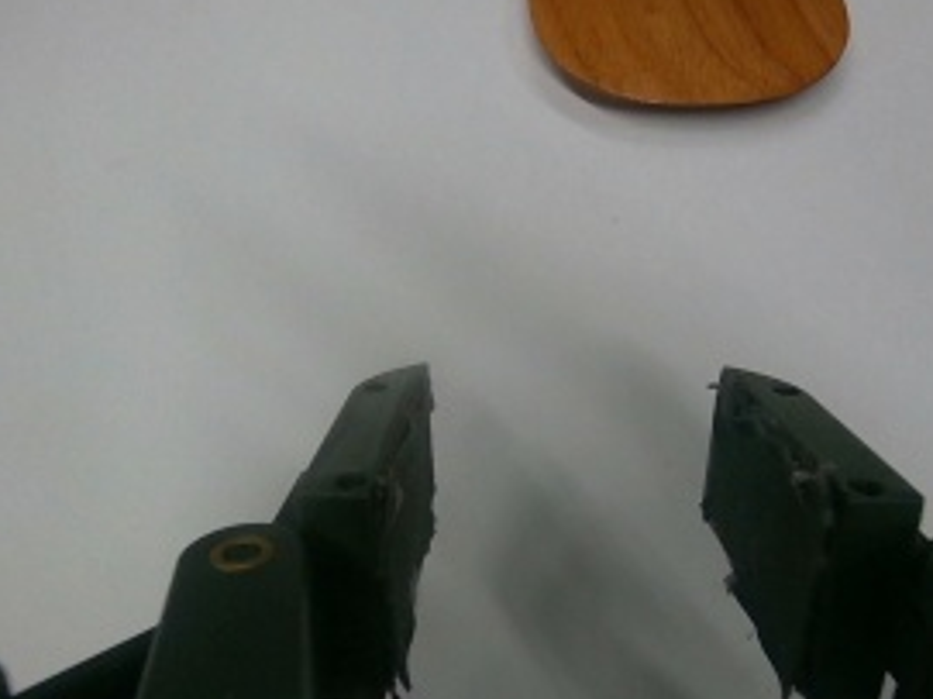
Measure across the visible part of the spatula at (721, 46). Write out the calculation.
True size ≈ 7.2 cm
Edge pixels: (542, 46), (845, 46)
Apparent size = 845 − 542 = 303 px
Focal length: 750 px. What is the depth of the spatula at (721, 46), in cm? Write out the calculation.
Depth = focal length × true size ÷ apparent size = 750 × 7.2 ÷ 303 = 17.8 cm
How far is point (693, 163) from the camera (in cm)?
17.0
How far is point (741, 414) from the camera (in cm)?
9.2
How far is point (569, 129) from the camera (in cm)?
17.3
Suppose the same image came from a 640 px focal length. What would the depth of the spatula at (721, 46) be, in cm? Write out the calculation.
Depth = focal length × true size ÷ apparent size = 640 × 7.2 ÷ 303 = 15.2 cm
